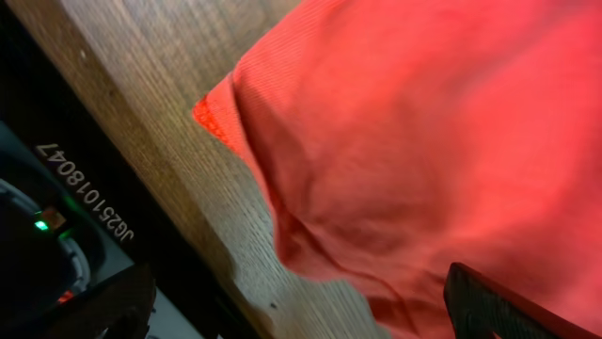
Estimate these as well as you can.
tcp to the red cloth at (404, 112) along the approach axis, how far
~2.0 centimeters.

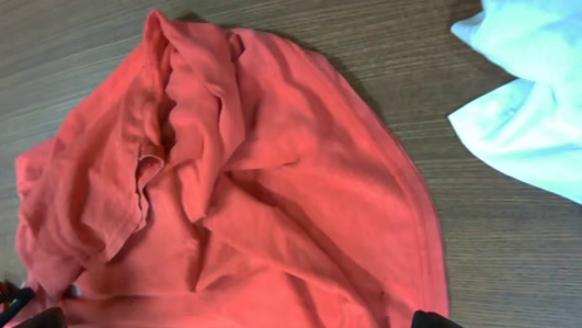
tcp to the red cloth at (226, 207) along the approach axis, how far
~19.1 centimeters.

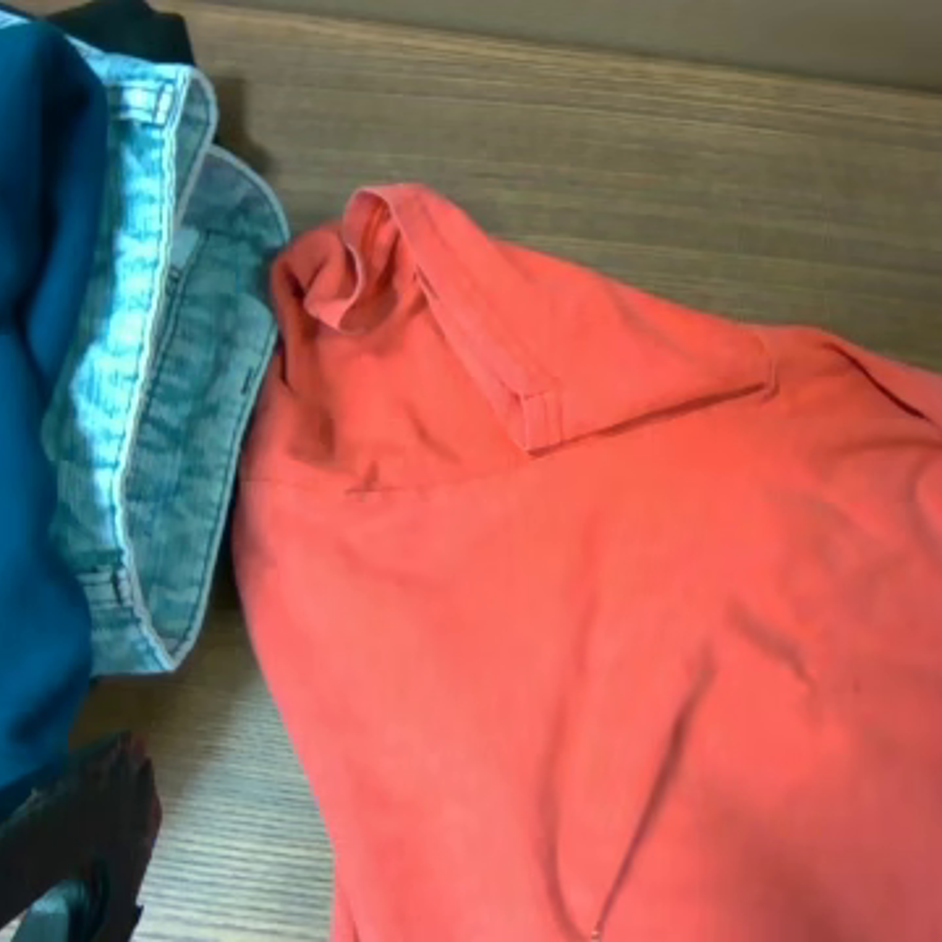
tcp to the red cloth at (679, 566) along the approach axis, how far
~20.3 centimeters.

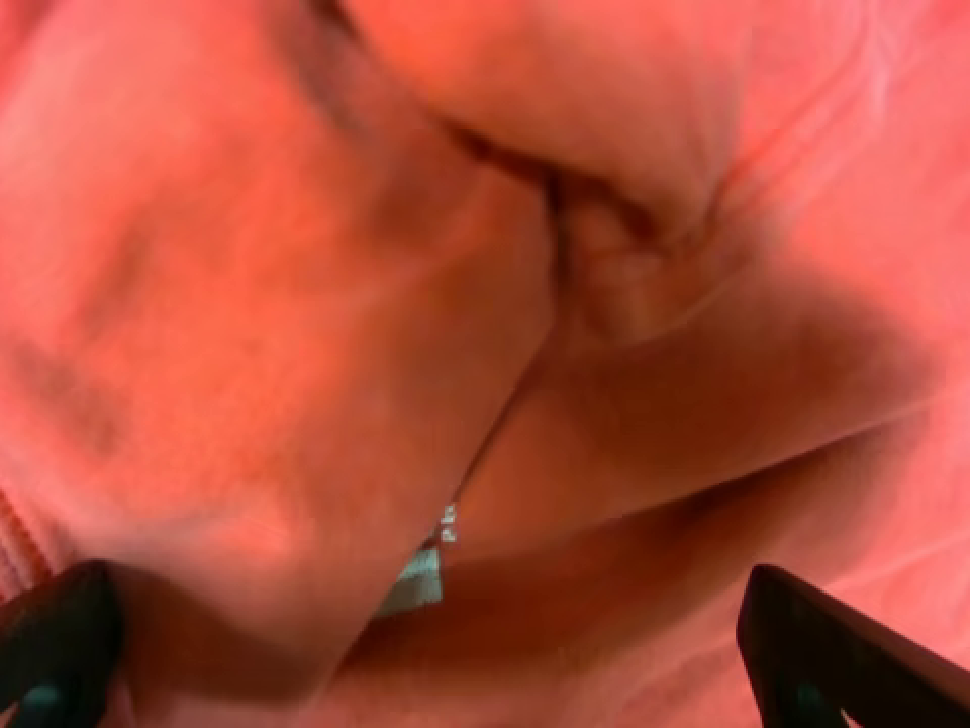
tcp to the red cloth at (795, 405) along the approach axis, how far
~4.5 centimeters.

